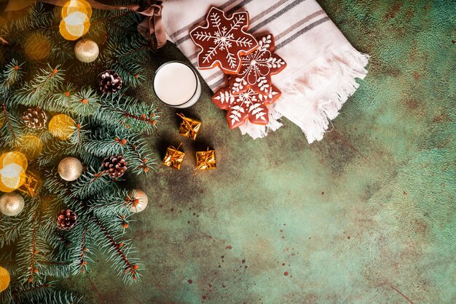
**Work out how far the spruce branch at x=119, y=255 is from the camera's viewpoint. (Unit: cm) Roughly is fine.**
About 65 cm.

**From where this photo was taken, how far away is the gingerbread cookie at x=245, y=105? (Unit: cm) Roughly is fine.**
About 67 cm.

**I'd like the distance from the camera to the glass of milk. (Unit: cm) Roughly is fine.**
About 66 cm.

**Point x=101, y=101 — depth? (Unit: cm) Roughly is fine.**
About 63 cm.

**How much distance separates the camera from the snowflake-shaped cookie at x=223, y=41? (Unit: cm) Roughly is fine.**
About 65 cm.

